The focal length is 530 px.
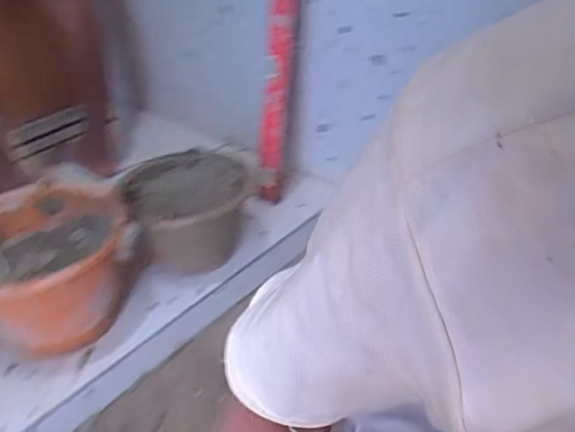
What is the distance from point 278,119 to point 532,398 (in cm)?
104.2

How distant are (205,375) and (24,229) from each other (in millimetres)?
412

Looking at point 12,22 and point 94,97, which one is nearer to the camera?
point 12,22

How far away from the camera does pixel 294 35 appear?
109.3 centimetres

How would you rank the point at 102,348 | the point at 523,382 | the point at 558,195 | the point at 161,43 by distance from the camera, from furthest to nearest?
the point at 161,43
the point at 102,348
the point at 523,382
the point at 558,195

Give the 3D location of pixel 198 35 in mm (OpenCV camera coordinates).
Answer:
(-253, -511, 1510)

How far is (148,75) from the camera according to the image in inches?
64.33

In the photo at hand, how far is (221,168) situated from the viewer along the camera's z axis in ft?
3.402

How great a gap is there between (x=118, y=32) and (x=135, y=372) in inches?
40.43

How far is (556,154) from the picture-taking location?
0.154m

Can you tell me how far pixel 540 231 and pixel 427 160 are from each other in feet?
0.136

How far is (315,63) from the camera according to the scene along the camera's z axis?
1.122m

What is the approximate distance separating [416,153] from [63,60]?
1.574 m

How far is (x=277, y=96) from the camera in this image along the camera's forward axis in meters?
1.159

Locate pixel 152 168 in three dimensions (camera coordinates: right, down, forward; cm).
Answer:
(-26.8, -9.3, 105.5)

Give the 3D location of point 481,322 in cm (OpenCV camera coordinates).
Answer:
(6.7, 3.7, 18.5)

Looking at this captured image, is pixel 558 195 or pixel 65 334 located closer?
pixel 558 195

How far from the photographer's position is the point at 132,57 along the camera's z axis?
1579mm

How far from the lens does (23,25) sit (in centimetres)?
138.4

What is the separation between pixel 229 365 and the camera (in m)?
0.330

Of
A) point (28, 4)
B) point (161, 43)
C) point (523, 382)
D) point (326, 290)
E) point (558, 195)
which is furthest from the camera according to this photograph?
point (161, 43)

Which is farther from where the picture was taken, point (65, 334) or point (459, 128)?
point (65, 334)

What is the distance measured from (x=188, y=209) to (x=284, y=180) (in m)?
0.301
